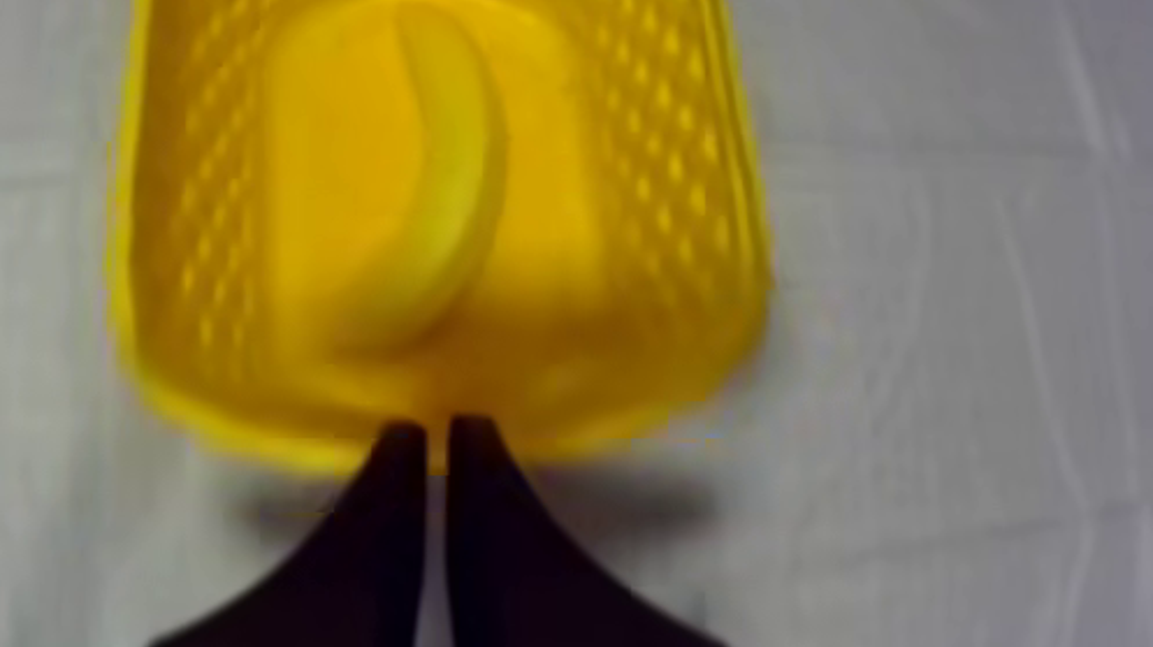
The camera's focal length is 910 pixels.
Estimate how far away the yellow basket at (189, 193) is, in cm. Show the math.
Actual span ≈ 17.5 cm
Edges: (117, 160), (755, 160)
Span in the image = 755 − 117 = 638 px
Distance from the camera = focal length × actual span ÷ span in the image = 910 × 17.5 ÷ 638 = 25.0 cm
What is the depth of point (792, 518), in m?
0.323
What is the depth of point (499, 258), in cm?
33.7
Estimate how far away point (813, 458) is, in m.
0.328
